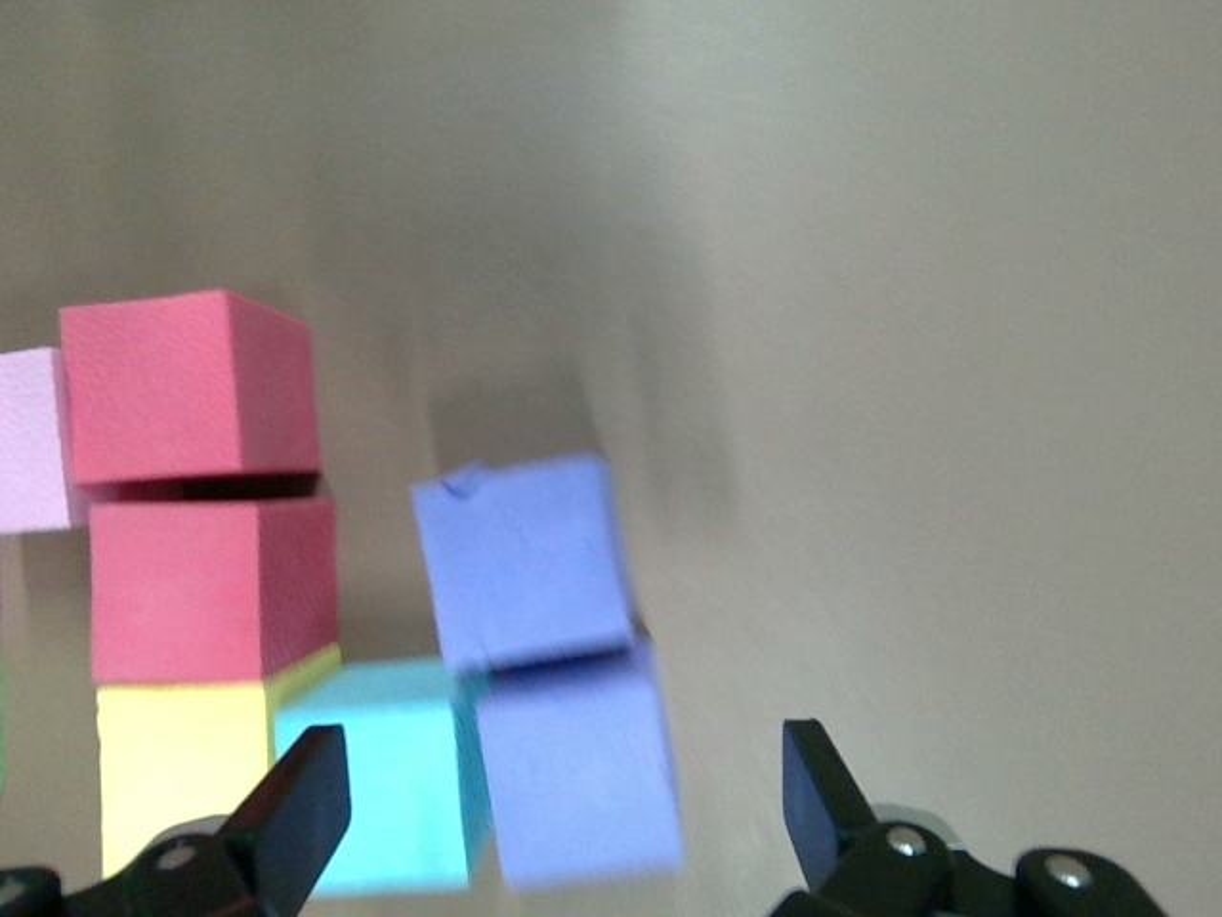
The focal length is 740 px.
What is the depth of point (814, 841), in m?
0.124
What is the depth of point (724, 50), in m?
0.294
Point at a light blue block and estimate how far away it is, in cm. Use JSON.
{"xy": [422, 812], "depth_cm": 23.8}
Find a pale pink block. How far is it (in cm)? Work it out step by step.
Position in the image: (41, 497)
Edge pixels: (54, 348), (54, 530)
Span in pixels = 530 - 348 = 182 px
Real span ~ 6.0 cm
Distance from the camera = focal length * real span / span in pixels = 740 * 6.0 / 182 = 24.4 cm
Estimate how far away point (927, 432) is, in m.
0.287
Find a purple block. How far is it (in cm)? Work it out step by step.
Position in the image: (575, 744)
Edge pixels: (489, 782), (668, 754)
Span in pixels = sqrt((668 - 489)**2 + (782 - 754)**2) = 181 px
Real span ~ 5.8 cm
Distance from the camera = focal length * real span / span in pixels = 740 * 5.8 / 181 = 23.7 cm
